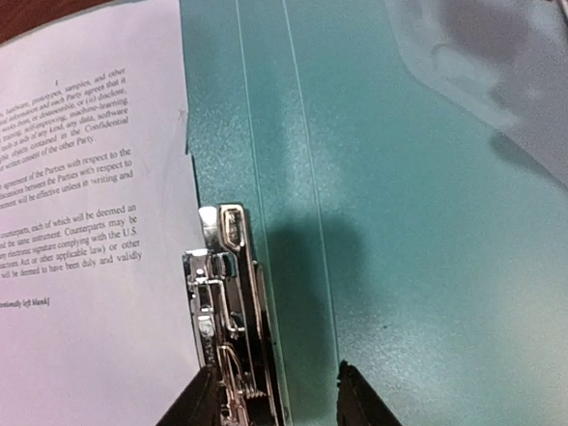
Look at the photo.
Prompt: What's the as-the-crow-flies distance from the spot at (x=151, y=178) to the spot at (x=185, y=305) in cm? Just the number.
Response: 4.9

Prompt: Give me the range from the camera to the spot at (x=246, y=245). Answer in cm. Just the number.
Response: 11.1

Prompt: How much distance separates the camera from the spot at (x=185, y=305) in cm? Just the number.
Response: 11.2

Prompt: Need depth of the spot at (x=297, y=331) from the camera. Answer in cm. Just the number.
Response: 11.4

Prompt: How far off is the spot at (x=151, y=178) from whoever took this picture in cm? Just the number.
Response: 11.6

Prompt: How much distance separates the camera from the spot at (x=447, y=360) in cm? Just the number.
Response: 11.4

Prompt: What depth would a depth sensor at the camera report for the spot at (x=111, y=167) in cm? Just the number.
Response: 11.6

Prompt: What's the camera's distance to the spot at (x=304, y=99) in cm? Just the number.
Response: 11.9

